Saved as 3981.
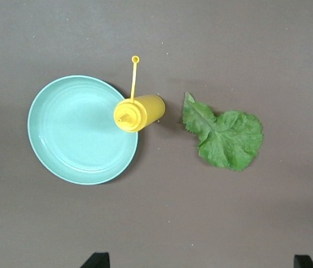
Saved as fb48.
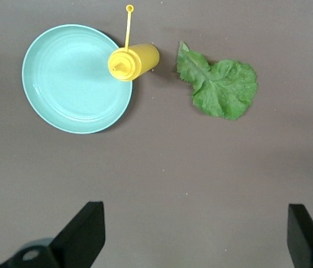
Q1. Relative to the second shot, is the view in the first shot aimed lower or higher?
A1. higher

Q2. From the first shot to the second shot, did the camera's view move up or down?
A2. down

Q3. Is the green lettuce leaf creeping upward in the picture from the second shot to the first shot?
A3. no

